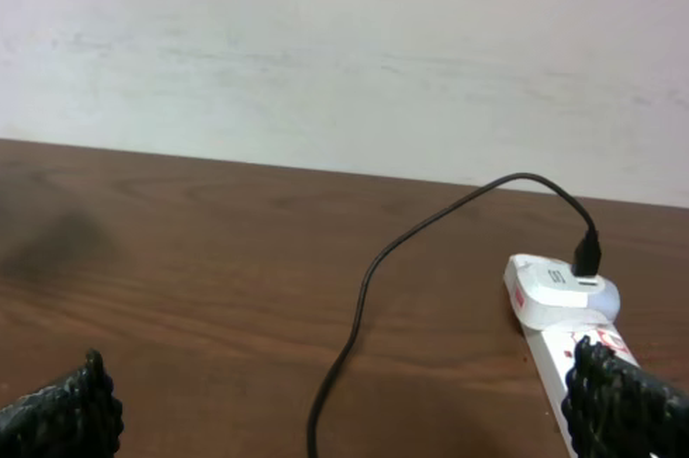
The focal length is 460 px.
**Question:** Determine whether the socket @ 558,305 is within 5 inches of the end-effector fingertips. Return a boolean.
**Answer:** false

